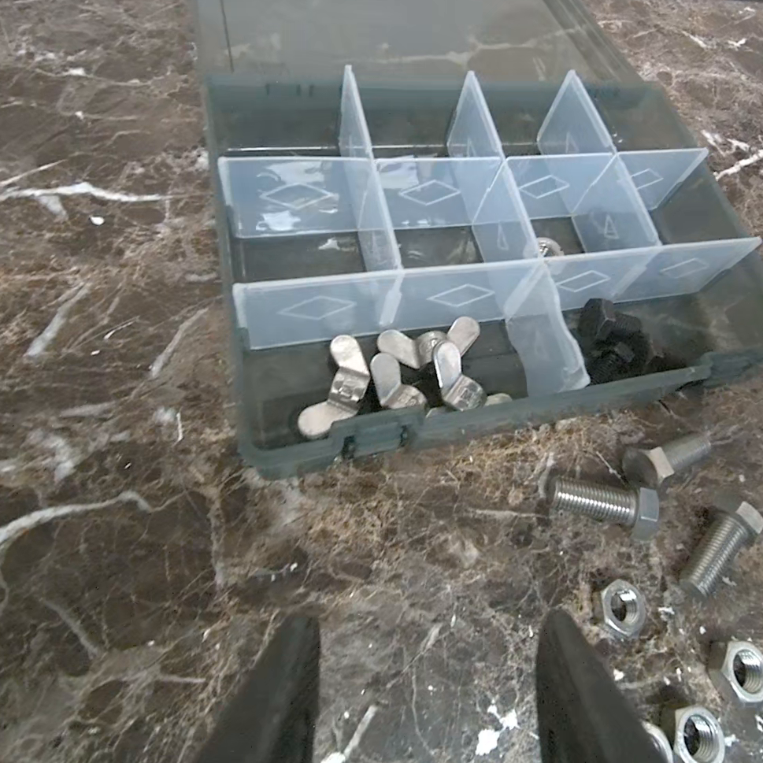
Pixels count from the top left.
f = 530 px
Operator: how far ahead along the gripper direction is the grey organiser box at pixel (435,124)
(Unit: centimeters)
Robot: 29.9 cm.
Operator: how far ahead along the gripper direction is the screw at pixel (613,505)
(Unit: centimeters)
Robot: 13.6 cm.
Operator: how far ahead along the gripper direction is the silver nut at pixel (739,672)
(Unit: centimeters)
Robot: 9.8 cm.
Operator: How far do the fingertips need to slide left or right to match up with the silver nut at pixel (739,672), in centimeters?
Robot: 15.1 cm to the right.
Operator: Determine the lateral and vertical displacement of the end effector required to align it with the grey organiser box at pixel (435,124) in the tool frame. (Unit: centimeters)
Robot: 0.6 cm to the right and 5.2 cm up.
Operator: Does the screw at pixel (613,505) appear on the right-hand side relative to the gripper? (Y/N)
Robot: Y.
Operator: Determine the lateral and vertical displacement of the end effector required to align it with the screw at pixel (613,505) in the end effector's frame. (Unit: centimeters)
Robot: 9.2 cm to the right and 9.5 cm down.
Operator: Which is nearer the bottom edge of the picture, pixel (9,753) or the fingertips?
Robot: Pixel (9,753).
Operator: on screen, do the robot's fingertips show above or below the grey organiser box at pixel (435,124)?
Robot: Below.
